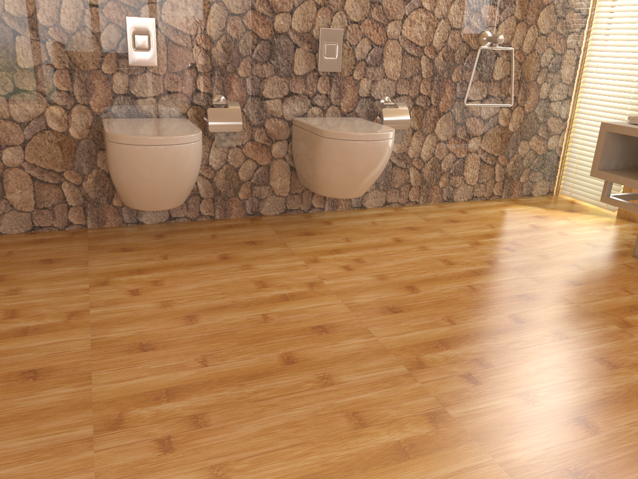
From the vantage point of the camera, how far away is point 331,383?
59.0 inches

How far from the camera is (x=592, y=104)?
328 cm

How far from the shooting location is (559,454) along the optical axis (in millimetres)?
1272

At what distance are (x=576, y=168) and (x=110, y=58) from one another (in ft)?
8.94

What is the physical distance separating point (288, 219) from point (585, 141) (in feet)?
6.31

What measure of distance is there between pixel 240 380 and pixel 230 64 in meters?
1.60

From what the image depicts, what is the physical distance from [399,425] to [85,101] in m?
1.90

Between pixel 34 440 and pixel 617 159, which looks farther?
pixel 617 159

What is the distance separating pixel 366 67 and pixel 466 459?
6.81 ft

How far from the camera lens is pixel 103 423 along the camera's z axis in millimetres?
1301

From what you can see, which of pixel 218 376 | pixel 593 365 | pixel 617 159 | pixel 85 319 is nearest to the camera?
pixel 218 376

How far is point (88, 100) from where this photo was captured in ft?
7.80

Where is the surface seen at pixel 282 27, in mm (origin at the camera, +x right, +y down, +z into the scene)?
(-170, -991, 2582)

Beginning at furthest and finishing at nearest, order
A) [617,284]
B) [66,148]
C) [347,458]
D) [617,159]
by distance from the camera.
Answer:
[617,159] > [66,148] > [617,284] > [347,458]

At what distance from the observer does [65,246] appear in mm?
2352

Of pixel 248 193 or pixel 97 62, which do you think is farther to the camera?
pixel 248 193

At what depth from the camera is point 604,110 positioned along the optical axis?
3219 millimetres

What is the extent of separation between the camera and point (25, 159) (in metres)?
2.36

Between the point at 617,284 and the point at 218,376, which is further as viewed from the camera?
the point at 617,284

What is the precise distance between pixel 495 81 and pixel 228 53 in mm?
1532

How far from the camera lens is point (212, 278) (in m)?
2.11

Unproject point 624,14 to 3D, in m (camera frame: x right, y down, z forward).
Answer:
(1.69, -1.24, 3.06)

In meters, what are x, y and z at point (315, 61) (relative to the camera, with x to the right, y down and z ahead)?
(-0.02, -0.87, 2.69)
